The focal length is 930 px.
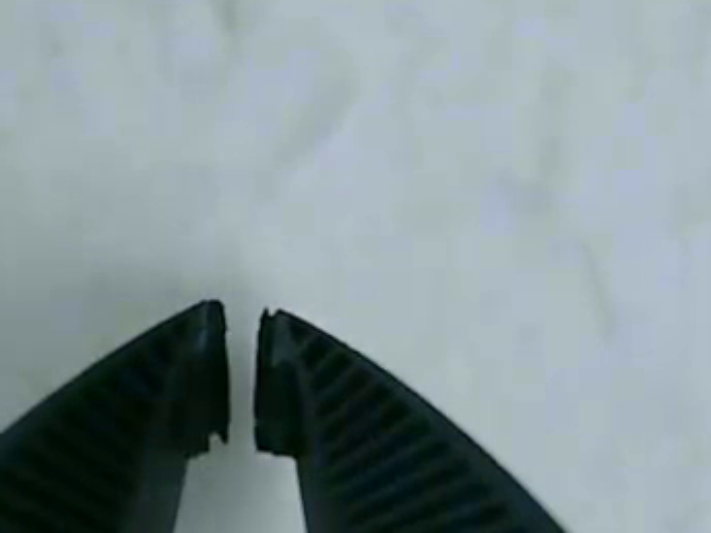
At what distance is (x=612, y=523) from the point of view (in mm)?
138

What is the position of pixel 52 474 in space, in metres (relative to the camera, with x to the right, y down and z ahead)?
(-0.031, 0.021, 0.096)

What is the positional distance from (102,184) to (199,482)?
0.044 meters

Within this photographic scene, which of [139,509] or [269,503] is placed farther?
[269,503]

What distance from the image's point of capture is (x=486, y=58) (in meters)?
0.133

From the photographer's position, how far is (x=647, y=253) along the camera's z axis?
0.445 feet

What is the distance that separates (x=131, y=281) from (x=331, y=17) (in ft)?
0.154

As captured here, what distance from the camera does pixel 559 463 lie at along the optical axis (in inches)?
5.38

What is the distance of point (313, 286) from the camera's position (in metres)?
0.132

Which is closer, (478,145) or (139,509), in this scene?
(139,509)

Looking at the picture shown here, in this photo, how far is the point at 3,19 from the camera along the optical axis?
4.99 inches

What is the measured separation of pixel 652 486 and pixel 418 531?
0.058 meters

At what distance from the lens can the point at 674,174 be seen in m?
0.136

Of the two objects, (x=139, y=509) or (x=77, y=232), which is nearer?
(x=139, y=509)

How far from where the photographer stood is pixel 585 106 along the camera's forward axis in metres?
0.134

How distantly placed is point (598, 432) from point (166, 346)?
0.204 ft

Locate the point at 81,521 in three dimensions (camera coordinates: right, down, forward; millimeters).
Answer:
(-27, 25, 91)

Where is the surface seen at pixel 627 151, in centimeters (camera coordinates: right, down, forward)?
(3.9, -1.6, 13.5)

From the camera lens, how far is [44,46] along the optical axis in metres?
0.127

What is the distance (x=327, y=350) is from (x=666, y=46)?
0.217 ft

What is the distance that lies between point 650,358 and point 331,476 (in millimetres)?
57
